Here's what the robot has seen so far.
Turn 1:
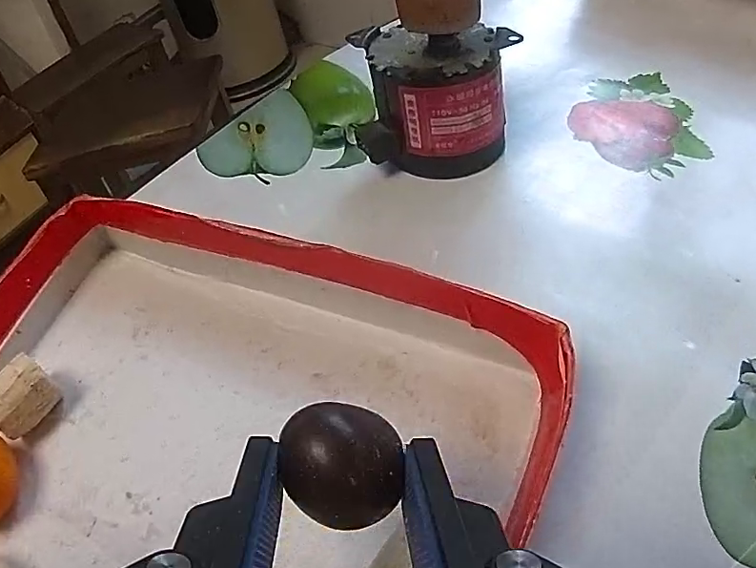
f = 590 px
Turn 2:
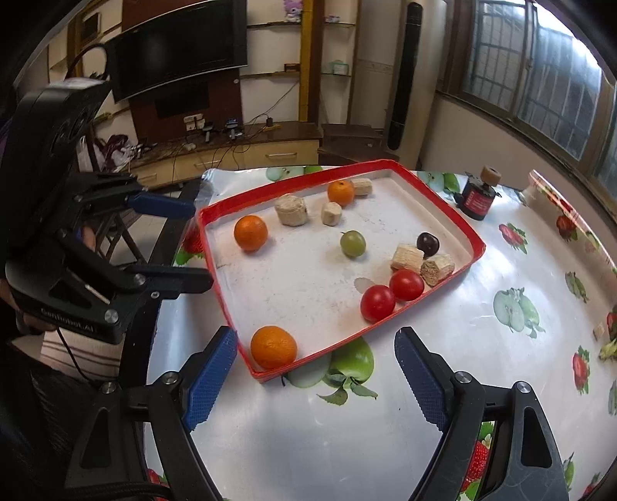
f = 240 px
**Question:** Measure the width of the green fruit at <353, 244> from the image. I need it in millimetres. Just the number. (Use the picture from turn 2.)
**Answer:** 26

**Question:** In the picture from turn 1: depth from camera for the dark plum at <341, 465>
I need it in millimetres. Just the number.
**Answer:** 111

